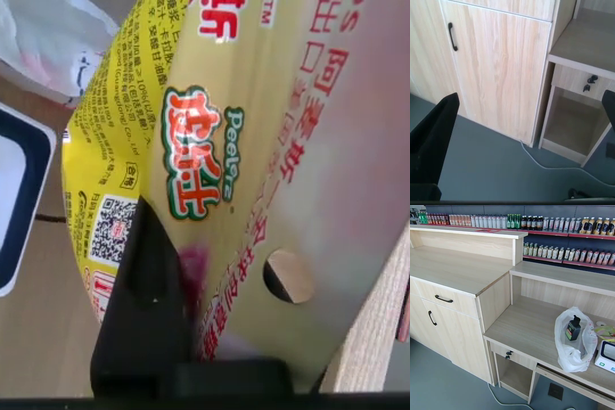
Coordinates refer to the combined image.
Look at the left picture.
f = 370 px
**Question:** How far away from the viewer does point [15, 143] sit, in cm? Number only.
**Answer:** 16

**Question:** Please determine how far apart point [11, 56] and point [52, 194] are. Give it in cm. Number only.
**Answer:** 14

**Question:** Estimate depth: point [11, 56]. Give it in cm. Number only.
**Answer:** 15

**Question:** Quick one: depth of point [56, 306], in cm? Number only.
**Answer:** 31

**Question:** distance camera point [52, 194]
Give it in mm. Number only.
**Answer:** 267

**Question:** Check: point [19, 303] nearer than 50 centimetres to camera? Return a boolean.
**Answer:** True

